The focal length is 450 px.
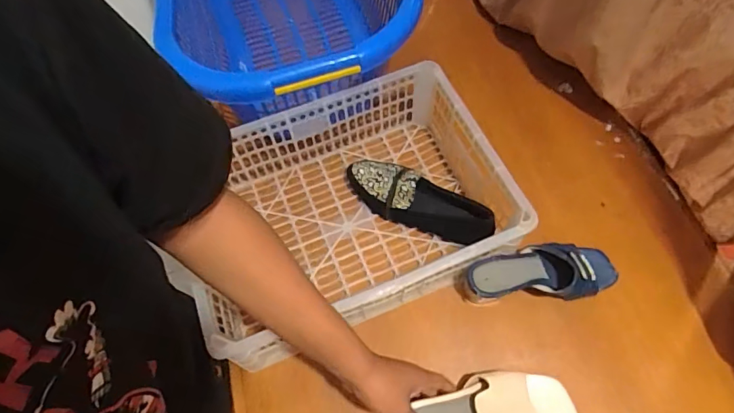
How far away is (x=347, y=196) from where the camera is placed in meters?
0.763

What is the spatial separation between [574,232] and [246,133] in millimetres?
537

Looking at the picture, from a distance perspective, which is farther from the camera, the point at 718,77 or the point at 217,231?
the point at 718,77

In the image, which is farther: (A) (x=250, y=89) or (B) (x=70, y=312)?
(A) (x=250, y=89)

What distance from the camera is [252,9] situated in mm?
965

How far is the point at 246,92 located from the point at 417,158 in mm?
314

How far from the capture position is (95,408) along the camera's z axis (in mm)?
256

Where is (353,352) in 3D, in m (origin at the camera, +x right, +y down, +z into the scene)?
(-0.015, 0.161, 0.495)

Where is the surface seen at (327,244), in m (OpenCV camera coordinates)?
(-0.064, 0.061, 0.726)

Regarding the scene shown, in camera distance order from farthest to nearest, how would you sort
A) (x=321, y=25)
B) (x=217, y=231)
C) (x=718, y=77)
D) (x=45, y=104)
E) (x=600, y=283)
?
1. (x=321, y=25)
2. (x=600, y=283)
3. (x=718, y=77)
4. (x=217, y=231)
5. (x=45, y=104)

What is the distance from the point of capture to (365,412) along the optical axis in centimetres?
61.9

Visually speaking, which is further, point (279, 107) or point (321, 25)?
point (321, 25)

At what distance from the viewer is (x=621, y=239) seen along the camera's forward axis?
70.2 centimetres

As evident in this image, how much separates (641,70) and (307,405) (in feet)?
2.214

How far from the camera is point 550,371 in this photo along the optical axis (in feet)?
2.074

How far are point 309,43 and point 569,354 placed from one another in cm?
74.3

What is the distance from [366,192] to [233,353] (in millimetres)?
327

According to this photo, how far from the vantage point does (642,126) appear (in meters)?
0.780

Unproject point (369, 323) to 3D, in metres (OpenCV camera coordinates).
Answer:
(0.004, 0.174, 0.665)

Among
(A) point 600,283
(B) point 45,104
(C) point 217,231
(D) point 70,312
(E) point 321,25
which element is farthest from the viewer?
(E) point 321,25

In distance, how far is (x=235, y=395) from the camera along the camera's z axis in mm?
632

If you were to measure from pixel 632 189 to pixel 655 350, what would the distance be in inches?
10.08

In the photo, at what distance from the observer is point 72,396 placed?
0.790 ft
